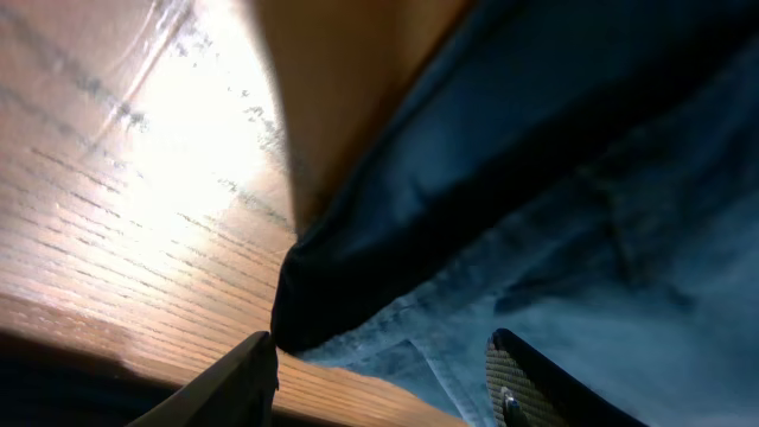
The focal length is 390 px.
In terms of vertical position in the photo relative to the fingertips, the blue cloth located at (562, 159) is further up.
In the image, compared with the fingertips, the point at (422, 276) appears higher.
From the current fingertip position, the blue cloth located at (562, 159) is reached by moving 43 mm to the right, 44 mm up and 16 mm forward.
